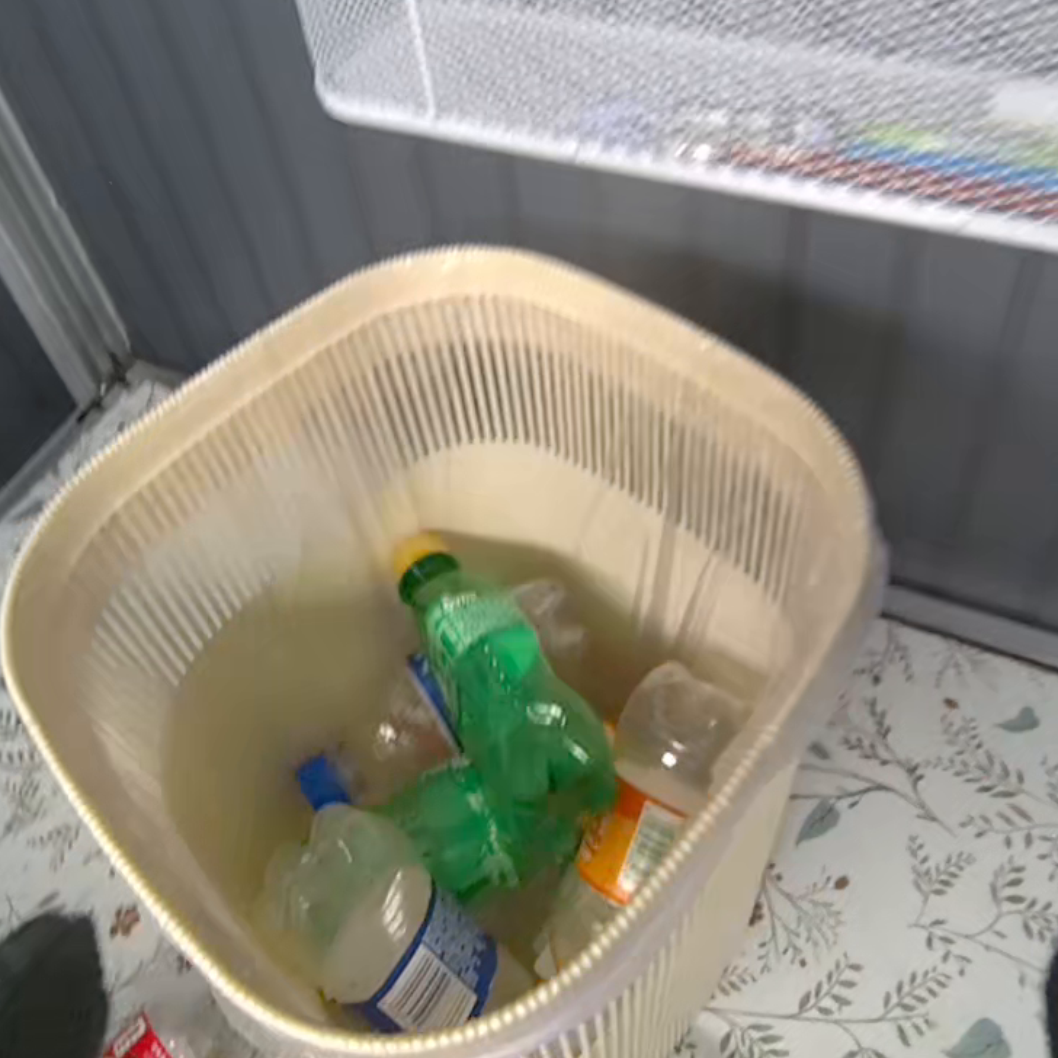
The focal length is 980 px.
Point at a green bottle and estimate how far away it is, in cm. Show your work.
Pixel: (534, 739)
Edge pixels: (400, 548), (588, 815)
Apparent size = sqrt((588 - 400)^2 + (815 - 548)^2) = 327 px
True size ≈ 15.1 cm
Distance from the camera = focal length * true size / apparent size = 980 * 15.1 / 327 = 45.3 cm
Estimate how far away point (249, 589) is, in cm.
42.3
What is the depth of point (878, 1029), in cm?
47.4
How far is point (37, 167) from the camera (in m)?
0.75
